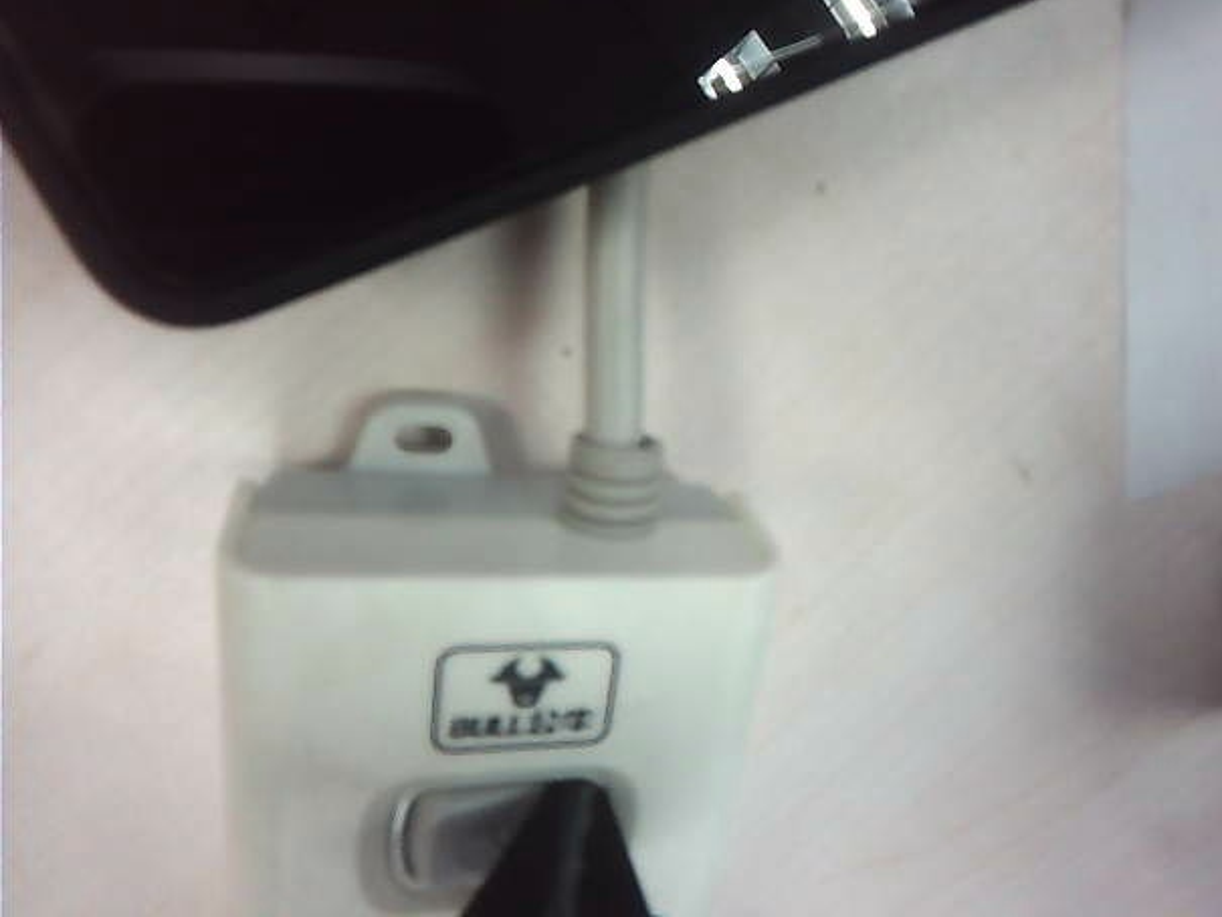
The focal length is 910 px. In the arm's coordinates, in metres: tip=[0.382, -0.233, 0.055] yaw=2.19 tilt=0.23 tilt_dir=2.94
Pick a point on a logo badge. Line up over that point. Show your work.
Logo badge: at (526, 699)
Going straight down, the gripper lands at: (571, 779)
Error right in the picture ≈ -0.005 m
Error up in the picture ≈ 0.011 m
Picture right, in the arm's axes = (cos(yaw), sin(yaw)) = (cos(2.19), sin(2.19)) = (-0.580, 0.814)
Picture up, in the arm's axes = (-sin(yaw), cos(yaw)) = (-0.814, -0.580)
Move = error right * picture right + error up * picture up = -0.005 * (-0.580, 0.814) + 0.011 * (-0.814, -0.580) = (-0.006, -0.010) m
Target = tip + move = (0.382, -0.233) + (-0.006, -0.010) = (0.376, -0.243) m
Length of the move = sqrt((-0.006)^2 + (-0.010)^2) = 0.012 m
Lined up before the move (within 0.02 m)? 0.012 < 0.02, so yes
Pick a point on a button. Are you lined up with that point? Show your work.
Button: at (437, 837)
Going straight down, the gripper lands at: (571, 779)
Error right in the picture ≈ -0.014 m
Error up in the picture ≈ -0.004 m
Picture right, in the arm's axes = (cos(yaw), sin(yaw)) = (cos(2.19), sin(2.19)) = (-0.580, 0.814)
Picture up, in the arm's axes = (-sin(yaw), cos(yaw)) = (-0.814, -0.580)
Move = error right * picture right + error up * picture up = -0.014 * (-0.580, 0.814) + (-0.004) * (-0.814, -0.580) = (0.011, -0.009) m
Target = tip + move = (0.382, -0.233) + (0.011, -0.009) = (0.393, -0.242) m
Length of the move = sqrt(0.011^2 + (-0.009)^2) = 0.014 m
Lined up (within 0.02 m)? 0.014 < 0.02, so yes
